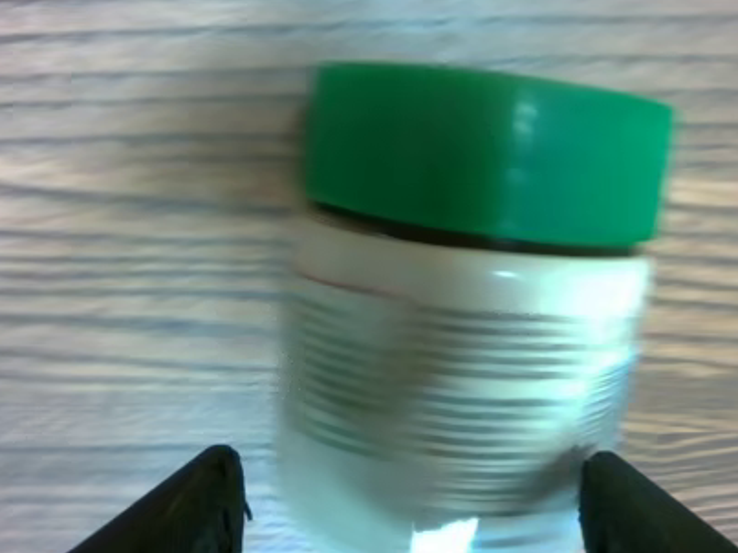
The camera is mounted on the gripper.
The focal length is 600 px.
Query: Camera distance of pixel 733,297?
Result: I'd estimate 0.153 m.
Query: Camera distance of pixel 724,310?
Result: I'd estimate 0.154 m.
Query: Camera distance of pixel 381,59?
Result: I'd estimate 0.136 m.
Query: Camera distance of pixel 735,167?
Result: I'd estimate 0.144 m.
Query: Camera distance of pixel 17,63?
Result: I'd estimate 0.135 m.
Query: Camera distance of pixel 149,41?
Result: I'd estimate 0.135 m.
